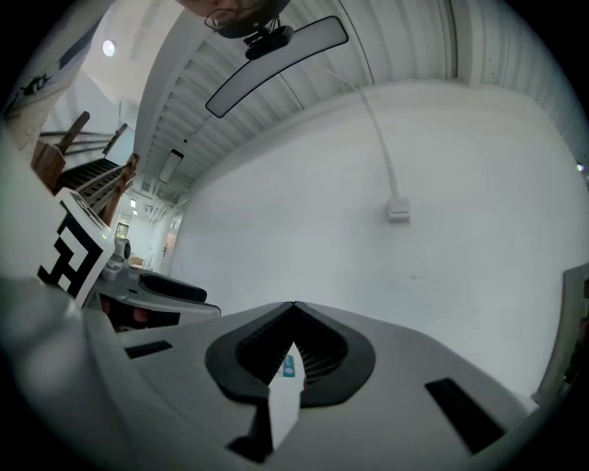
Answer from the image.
How far does the surface at (337,296) lie from the point of view of this shot?
A) 54.0 cm
B) 106.1 cm
Answer: A
Does the gap between the lens and the surface at (190,190) exceed 100 cm?
A) No
B) Yes
Answer: B
If you stretched a string from the surface at (237,165) straight to the surface at (238,129), how long would it be?
A) 27.1 cm
B) 49.3 cm
Answer: B
The surface at (238,129): more than 280 cm from the lens or not?
A) Yes
B) No
Answer: B
What distance is the surface at (266,159) from the camera at?
A) 72.1 cm
B) 110.6 cm
Answer: B
At what distance from the camera does the surface at (314,279) appear?
A) 297.2 cm
B) 135.2 cm
C) 28.0 cm
D) 61.5 cm
Answer: D
Distance between the surface at (337,296) and the surface at (266,159) please
A) 54.5 cm
B) 25.8 cm
C) 115.0 cm
Answer: C
